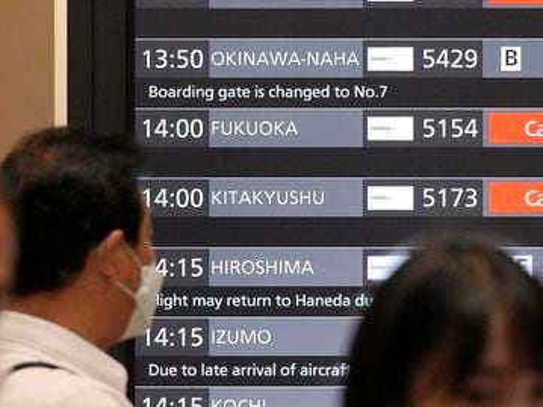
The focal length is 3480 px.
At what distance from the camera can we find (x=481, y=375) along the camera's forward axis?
140 inches

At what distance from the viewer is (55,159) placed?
20.2 ft

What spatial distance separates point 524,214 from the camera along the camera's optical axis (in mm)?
7929

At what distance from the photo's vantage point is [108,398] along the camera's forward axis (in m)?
5.63

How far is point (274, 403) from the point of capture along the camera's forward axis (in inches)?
311

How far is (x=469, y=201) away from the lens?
7.93 m

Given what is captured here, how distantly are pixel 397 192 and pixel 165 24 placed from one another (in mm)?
652

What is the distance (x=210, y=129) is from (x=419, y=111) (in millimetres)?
478

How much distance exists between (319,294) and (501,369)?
14.3 ft

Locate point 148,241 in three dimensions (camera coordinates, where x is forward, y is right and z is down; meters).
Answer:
(6.34, -0.22, 0.07)

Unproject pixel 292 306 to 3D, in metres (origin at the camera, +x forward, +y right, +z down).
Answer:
(7.93, 0.05, 0.23)

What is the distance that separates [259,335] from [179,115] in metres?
0.53

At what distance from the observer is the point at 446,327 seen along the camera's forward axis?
3551 millimetres

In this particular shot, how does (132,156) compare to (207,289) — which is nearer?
(132,156)

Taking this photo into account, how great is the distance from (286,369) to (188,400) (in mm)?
234

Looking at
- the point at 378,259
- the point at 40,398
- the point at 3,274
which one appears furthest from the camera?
the point at 378,259

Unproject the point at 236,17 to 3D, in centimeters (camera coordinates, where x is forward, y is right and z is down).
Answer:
(797, -8, -42)

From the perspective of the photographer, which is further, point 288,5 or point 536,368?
point 288,5

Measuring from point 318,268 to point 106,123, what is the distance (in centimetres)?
59

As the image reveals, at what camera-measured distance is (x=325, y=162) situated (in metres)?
7.94

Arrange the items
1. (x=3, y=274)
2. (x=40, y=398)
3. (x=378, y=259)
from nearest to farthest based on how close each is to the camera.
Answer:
1. (x=3, y=274)
2. (x=40, y=398)
3. (x=378, y=259)

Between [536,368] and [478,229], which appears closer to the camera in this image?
[536,368]

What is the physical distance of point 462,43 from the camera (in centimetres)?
794
